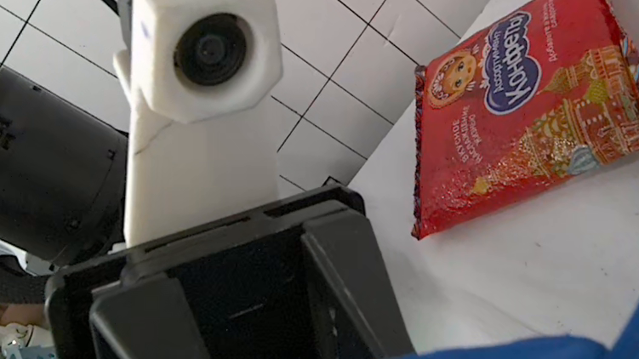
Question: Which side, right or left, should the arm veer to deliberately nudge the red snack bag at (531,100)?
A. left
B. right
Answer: B

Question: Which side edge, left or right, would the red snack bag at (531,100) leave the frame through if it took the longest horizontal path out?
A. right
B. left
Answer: B

